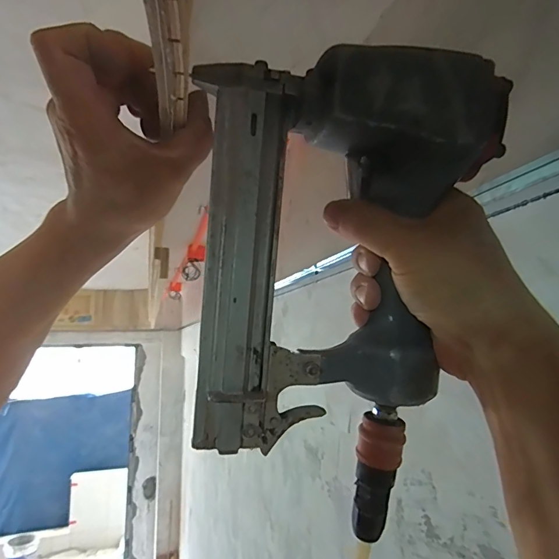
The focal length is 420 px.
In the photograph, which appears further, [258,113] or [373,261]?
[373,261]

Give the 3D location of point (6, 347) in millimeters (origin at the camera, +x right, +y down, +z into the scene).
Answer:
(-187, 47, 285)

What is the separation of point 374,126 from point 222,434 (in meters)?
0.183

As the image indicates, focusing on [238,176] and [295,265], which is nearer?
[238,176]

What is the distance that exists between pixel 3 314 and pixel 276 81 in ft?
0.747

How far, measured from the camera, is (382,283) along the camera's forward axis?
0.248 metres

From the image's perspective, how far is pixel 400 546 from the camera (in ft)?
1.569

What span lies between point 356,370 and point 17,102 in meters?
0.702

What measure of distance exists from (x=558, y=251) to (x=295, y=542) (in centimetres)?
77.7

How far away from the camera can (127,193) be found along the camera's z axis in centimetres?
25.7

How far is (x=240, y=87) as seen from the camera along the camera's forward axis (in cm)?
21.4

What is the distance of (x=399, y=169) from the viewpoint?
233 mm

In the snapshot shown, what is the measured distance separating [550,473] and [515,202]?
0.206 meters

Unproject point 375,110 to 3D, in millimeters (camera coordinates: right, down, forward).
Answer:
(50, -87, 215)

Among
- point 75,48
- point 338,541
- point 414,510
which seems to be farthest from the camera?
point 338,541

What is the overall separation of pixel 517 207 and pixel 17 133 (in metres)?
0.817

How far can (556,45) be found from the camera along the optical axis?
0.291 metres

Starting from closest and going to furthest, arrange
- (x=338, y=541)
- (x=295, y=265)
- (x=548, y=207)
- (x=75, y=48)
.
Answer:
(x=75, y=48)
(x=548, y=207)
(x=338, y=541)
(x=295, y=265)

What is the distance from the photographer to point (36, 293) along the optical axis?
28.0 cm

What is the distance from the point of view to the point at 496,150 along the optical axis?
242 millimetres

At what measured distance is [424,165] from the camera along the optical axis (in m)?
0.229

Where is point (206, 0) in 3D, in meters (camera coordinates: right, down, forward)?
(-0.077, -0.294, 0.439)

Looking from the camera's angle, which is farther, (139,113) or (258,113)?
(139,113)
